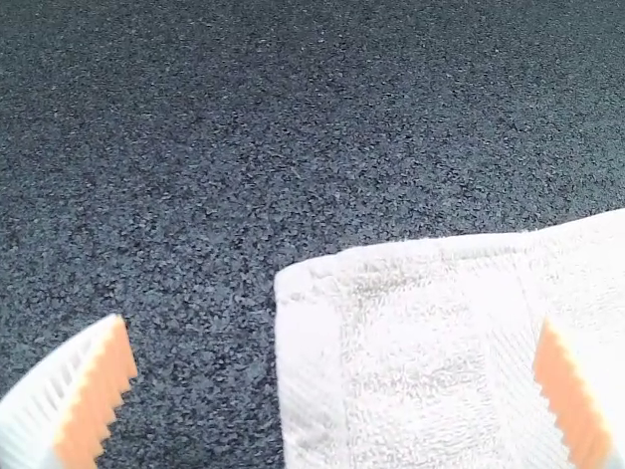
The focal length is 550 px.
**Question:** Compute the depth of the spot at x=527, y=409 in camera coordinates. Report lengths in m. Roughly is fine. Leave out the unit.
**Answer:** 0.15

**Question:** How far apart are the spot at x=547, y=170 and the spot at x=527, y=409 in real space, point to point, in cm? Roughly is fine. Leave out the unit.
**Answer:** 10

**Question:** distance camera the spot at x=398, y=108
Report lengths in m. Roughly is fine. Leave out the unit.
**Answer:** 0.21

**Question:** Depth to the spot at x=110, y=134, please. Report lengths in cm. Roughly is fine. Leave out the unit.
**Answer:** 19

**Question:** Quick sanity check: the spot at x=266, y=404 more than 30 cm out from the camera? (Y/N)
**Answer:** N.

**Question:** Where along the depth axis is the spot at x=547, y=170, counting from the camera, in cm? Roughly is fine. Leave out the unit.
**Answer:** 20

